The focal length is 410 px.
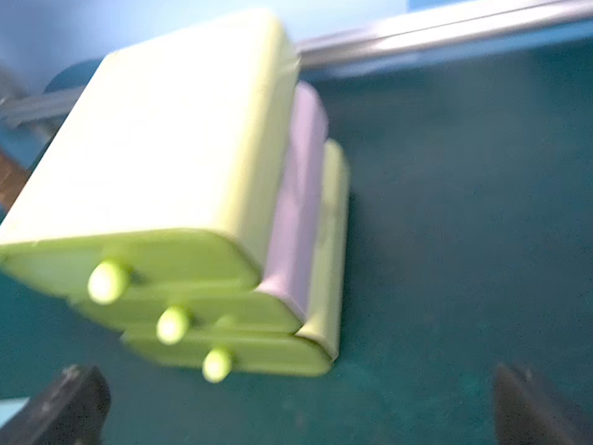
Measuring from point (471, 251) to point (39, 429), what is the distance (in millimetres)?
380

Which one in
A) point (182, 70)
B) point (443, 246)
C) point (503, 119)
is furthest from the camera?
point (503, 119)

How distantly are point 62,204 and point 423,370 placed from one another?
0.992ft

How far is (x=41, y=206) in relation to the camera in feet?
0.904

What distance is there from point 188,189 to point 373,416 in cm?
24.0

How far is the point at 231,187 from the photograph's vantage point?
227mm

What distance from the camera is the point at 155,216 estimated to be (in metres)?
0.228

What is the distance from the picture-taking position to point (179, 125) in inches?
10.74

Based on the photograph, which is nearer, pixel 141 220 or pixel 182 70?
pixel 141 220

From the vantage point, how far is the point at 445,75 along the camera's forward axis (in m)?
0.530

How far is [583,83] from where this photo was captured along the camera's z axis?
450 millimetres

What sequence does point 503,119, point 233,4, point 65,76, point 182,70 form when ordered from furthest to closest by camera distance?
1. point 65,76
2. point 233,4
3. point 503,119
4. point 182,70

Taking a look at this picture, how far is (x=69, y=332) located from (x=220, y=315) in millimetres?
326

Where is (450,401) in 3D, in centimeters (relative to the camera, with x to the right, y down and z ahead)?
(12.0, 12.7, 34.5)

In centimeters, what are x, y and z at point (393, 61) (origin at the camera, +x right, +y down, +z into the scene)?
(13.3, -20.7, 54.7)

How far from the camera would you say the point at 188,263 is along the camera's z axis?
24.5 cm

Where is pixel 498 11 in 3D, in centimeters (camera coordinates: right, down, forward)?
(22.5, -22.1, 44.4)

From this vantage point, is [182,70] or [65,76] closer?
[182,70]

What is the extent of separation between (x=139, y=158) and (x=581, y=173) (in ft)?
1.299

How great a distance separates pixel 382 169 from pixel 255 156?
0.869ft

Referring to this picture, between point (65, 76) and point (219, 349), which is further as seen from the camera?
point (65, 76)

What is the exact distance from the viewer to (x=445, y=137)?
1.552ft

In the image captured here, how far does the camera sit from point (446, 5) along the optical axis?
46.6 centimetres
